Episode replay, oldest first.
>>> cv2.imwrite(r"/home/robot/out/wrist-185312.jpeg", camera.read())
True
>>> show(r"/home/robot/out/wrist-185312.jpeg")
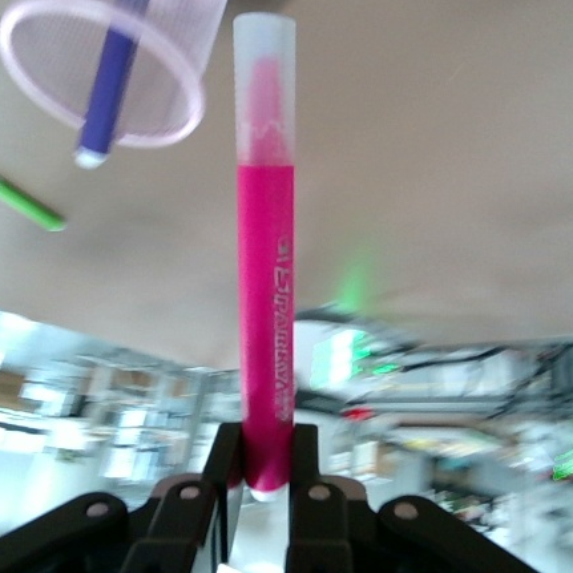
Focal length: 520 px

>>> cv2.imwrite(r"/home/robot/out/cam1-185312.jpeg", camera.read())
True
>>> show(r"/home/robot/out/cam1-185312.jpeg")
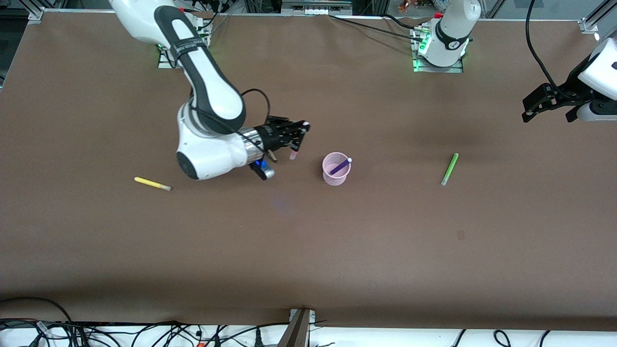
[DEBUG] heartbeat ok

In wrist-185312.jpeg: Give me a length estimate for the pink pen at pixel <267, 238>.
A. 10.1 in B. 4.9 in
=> B
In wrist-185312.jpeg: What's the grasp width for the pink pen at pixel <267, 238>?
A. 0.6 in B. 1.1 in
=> A
